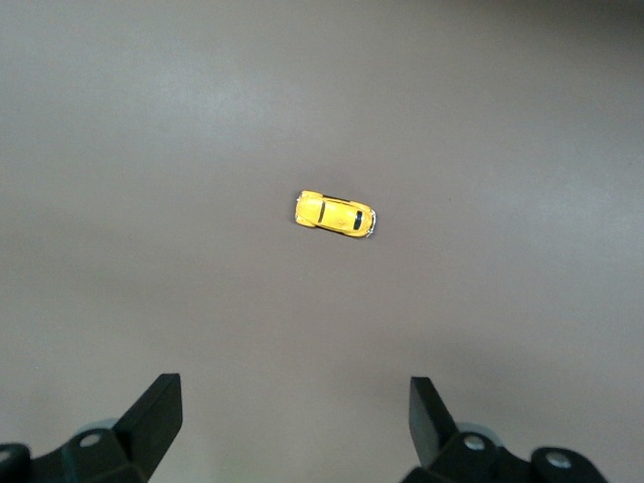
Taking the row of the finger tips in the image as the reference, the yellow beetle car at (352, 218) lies above it.
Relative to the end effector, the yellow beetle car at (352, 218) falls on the right.
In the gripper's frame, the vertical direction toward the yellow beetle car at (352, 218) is up.
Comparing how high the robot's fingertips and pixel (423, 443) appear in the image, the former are higher.
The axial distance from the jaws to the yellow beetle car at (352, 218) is 35.6 cm.
